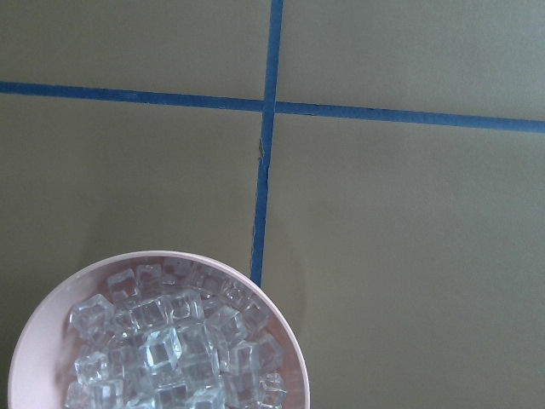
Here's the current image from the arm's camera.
[request] Which is closest to the camera between point [115, 250] and point [139, 301]?
[reply] point [139, 301]
[request] depth from camera for point [259, 176]
[m]
[reply] roughly 0.352 m
[request] Say the depth of point [244, 130]. [m]
[reply] roughly 0.350 m
[request] Where along the depth axis is point [420, 279], counting from the camera? [m]
[reply] roughly 0.357 m
[request] Find the distance between point [388, 316] and point [65, 202]. [m]
[reply] roughly 0.311 m
[request] How far is point [388, 316] from where the picture was taken? [m]
[reply] roughly 0.359 m
